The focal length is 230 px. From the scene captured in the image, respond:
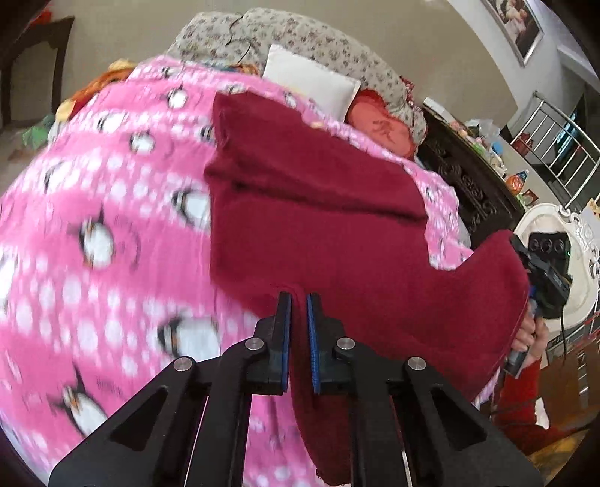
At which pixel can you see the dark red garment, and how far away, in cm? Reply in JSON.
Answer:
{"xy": [308, 210], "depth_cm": 29.4}

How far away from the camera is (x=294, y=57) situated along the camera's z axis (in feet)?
2.293

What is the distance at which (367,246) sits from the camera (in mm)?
295

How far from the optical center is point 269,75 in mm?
691

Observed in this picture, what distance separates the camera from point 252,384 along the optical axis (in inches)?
2.63

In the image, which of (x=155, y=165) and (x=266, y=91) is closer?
(x=155, y=165)

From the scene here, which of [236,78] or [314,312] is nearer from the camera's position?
[314,312]

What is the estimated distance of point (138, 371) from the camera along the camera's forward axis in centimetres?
11.8

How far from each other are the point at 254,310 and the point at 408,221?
31.2 centimetres

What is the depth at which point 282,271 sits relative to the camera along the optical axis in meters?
0.221

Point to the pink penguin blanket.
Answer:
[93, 232]

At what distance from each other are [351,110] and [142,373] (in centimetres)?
107.8

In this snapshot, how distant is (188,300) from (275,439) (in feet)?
0.444

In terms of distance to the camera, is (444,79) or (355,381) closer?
(355,381)

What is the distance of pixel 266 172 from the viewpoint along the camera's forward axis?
0.919 feet

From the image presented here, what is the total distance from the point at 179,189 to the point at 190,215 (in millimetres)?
35

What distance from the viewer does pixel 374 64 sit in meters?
0.806

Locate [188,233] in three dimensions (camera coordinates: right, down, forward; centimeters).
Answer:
(-10.3, -1.2, 20.1)

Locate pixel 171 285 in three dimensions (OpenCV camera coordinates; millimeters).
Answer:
(-103, 33, 167)
